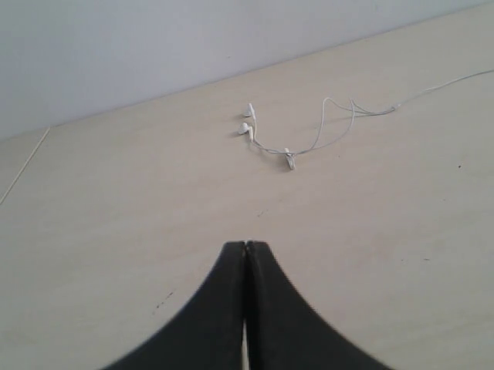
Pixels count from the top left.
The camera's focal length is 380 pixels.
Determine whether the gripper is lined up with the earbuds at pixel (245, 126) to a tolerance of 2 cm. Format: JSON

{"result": false}

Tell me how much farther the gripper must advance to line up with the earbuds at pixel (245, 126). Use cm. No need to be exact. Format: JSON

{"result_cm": 39}

